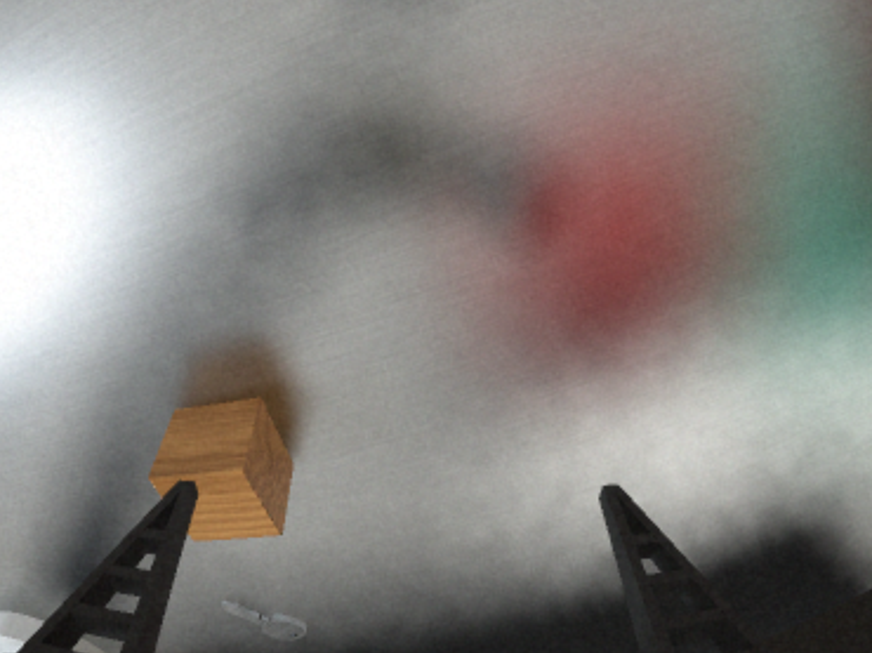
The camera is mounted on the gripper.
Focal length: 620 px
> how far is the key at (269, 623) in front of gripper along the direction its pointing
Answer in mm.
Roughly 59 mm.
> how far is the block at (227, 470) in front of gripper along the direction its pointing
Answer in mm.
Roughly 28 mm.
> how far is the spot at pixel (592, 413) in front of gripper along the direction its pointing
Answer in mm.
Roughly 59 mm.
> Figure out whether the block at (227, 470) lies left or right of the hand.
Left.
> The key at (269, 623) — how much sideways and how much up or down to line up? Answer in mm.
60 mm to the left, 158 mm down.
